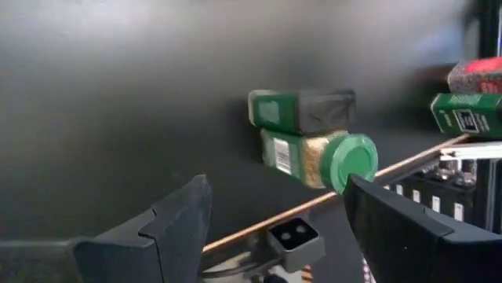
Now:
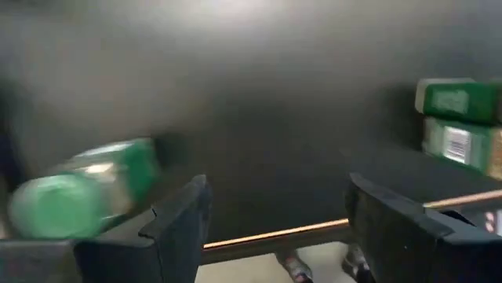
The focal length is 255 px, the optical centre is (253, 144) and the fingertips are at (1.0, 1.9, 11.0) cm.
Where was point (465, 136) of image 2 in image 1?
[285, 146]
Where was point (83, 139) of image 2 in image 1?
out of view
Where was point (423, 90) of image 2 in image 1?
[251, 101]
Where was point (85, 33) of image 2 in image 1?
out of view
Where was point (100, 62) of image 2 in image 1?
out of view
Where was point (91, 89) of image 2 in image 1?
out of view
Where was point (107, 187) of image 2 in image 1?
out of view
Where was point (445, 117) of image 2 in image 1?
[270, 128]
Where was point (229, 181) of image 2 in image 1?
out of view
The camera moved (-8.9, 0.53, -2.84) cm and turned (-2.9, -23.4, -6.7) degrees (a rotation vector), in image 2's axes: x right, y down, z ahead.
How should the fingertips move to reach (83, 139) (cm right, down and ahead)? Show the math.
In image 1: out of view, so can't triangulate
Depth by eye ≈ 25.6 cm
Right of the camera ≈ -17.3 cm
Down from the camera ≈ -0.5 cm
From the fingertips = (right, down, depth) - fingertips = (-17.3, -0.5, 25.6) - (1.0, 1.9, 11.0) = (-18.3, -2.4, 14.6) cm
Between the fingers? no
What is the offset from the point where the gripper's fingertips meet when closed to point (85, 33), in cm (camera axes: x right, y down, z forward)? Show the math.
In image 1: out of view, so can't triangulate
Depth by eye ≈ 23.0 cm
Right of the camera ≈ -15.3 cm
Down from the camera ≈ -10.1 cm
From the fingertips = (right, down, depth) - fingertips = (-15.3, -10.1, 23.0) - (1.0, 1.9, 11.0) = (-16.3, -12.0, 12.0) cm
Between the fingers? no
